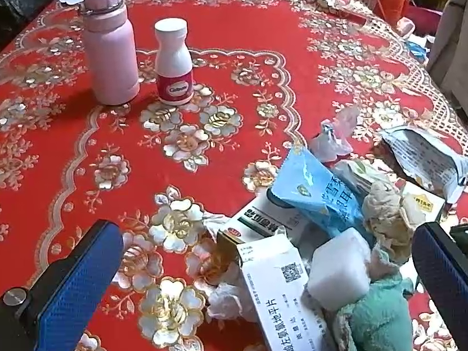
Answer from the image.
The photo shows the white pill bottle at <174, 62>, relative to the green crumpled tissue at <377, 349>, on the left.
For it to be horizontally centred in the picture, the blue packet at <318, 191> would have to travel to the left.
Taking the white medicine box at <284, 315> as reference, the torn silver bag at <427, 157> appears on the right side in the photo.
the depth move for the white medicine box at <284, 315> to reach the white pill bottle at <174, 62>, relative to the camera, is farther
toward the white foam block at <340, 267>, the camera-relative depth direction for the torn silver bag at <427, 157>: closer
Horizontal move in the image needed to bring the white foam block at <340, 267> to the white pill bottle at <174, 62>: left.
